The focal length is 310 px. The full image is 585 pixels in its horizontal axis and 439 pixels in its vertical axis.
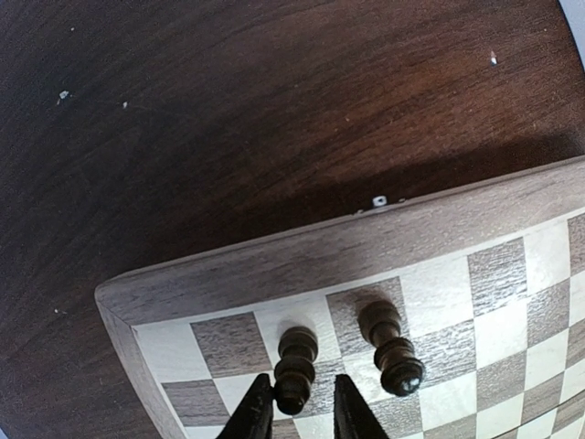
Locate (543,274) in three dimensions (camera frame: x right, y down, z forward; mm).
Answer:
(115, 22, 114)

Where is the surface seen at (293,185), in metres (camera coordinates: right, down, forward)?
(-0.003, -0.020, 0.141)

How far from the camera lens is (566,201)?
0.359 ft

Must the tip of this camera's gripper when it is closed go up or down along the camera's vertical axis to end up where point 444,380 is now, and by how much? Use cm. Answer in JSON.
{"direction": "down", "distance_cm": 1.9}

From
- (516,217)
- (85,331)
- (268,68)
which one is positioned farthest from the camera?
(85,331)

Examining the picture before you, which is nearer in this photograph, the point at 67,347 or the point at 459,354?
the point at 459,354

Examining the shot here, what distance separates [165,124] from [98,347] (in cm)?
14.6

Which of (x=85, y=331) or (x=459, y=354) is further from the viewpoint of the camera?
(x=85, y=331)

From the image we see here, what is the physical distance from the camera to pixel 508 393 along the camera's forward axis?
12.2 centimetres

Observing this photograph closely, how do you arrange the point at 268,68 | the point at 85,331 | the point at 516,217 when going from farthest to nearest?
the point at 85,331, the point at 268,68, the point at 516,217

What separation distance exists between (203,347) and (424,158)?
0.441 ft

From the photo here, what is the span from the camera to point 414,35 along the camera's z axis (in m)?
0.13

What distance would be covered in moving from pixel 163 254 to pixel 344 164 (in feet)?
0.33

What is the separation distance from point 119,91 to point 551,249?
0.779 feet

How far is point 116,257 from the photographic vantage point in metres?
0.15

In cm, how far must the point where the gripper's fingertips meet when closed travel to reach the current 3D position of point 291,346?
2.2

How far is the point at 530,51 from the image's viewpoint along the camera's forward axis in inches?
4.83

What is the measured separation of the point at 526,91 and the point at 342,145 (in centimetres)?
11.2

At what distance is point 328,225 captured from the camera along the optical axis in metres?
0.12

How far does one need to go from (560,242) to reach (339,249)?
0.11 meters

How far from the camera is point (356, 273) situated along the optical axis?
11.9 cm

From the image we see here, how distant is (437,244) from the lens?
0.12 metres

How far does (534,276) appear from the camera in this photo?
4.52 inches

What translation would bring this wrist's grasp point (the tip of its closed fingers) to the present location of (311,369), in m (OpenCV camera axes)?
(0.002, -0.005, 0.003)

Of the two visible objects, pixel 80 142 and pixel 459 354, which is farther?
pixel 80 142

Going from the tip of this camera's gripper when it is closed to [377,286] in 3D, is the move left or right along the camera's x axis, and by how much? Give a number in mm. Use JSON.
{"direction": "right", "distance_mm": 30}

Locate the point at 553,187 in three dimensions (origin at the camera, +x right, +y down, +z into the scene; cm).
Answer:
(11.7, -1.9, 10.9)
